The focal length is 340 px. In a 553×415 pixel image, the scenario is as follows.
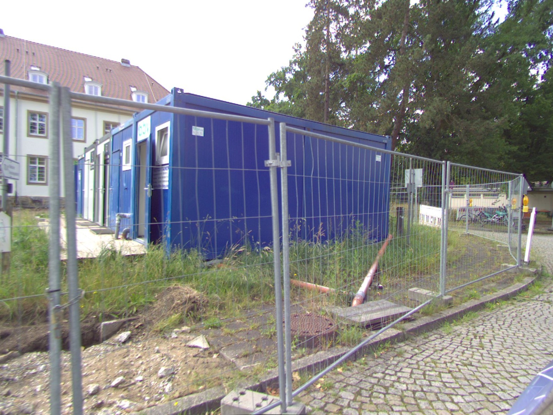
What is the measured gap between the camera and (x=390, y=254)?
21.9ft

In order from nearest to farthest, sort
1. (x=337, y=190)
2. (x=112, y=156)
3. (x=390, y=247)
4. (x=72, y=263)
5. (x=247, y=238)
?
(x=72, y=263), (x=247, y=238), (x=390, y=247), (x=337, y=190), (x=112, y=156)

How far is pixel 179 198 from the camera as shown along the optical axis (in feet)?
18.8

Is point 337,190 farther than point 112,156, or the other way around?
point 112,156

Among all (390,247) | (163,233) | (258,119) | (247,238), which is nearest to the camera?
(258,119)

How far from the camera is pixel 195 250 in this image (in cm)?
589

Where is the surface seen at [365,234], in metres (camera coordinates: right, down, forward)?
(2.12, 0.62, 8.18)

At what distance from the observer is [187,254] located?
5959 mm

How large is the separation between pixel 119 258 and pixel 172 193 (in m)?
1.27

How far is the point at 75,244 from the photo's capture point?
6.53m

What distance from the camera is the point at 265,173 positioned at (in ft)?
22.3

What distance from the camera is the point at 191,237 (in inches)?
228

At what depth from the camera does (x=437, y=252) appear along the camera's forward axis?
7784 millimetres

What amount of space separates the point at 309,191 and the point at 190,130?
2904 mm

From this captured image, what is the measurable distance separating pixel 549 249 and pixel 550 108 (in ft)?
89.5

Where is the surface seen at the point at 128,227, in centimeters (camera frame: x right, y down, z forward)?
(-338, 44, 779)

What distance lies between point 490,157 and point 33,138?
3947cm

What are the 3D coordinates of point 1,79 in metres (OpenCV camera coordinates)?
(-1.16, -0.52, 1.43)

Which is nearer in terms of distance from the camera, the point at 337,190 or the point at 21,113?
the point at 337,190

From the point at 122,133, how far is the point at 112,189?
163 cm

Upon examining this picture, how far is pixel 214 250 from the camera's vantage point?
244 inches

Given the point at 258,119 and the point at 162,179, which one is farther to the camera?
the point at 162,179

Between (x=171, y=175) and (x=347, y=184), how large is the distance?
4.33 meters
